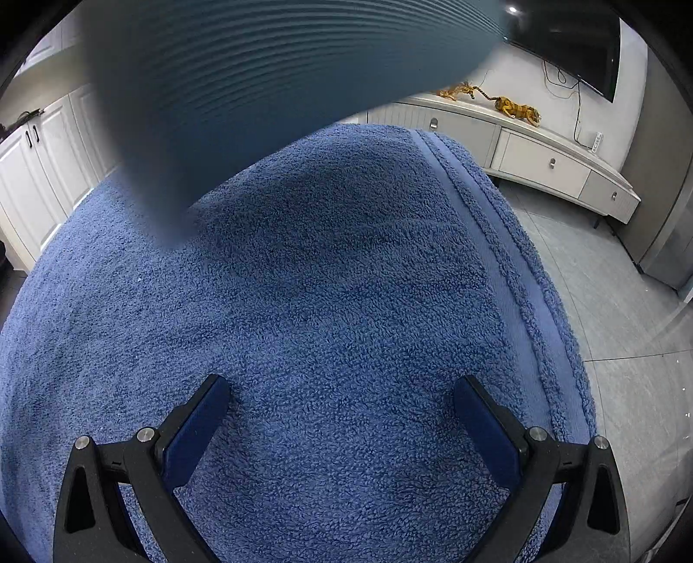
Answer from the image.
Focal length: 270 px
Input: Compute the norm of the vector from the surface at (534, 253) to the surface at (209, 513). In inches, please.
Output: around 9.8 inches
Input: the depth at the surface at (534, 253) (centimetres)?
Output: around 16.0 centimetres
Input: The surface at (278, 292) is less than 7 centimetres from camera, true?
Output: no
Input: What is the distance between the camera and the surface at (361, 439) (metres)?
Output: around 0.095 metres
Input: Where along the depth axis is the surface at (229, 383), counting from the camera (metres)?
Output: around 0.108 metres
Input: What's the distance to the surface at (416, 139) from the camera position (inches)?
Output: around 10.8 inches
